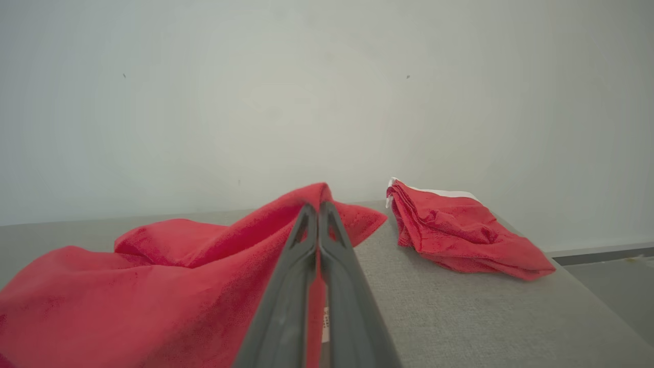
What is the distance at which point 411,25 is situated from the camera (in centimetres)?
47.0

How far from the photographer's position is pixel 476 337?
0.699ft

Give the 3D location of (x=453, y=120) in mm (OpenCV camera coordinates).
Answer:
(275, -177, 539)

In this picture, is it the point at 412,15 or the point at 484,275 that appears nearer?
the point at 484,275

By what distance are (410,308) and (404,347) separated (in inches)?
1.61

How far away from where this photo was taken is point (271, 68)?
49.5cm

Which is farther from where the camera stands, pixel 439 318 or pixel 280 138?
pixel 280 138

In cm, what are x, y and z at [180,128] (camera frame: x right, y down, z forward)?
(-32.0, -16.0, 53.6)

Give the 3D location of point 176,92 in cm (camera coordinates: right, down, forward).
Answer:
(-31.1, -22.6, 50.8)

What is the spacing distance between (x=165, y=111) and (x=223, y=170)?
0.17 meters

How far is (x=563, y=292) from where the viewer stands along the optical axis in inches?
10.02

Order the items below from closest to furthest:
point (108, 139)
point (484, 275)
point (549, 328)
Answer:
point (549, 328)
point (484, 275)
point (108, 139)

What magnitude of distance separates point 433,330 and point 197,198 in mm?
577

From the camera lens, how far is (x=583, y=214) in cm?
63.0

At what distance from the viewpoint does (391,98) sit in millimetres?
521

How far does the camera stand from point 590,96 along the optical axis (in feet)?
1.70

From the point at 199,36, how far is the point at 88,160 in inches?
15.54

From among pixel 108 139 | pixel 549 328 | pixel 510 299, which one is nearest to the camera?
pixel 549 328

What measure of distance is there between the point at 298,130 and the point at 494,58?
42.6cm

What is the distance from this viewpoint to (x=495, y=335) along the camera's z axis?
214 mm

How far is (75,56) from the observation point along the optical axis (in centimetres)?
47.6

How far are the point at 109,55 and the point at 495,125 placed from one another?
822 millimetres

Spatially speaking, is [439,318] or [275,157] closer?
[439,318]
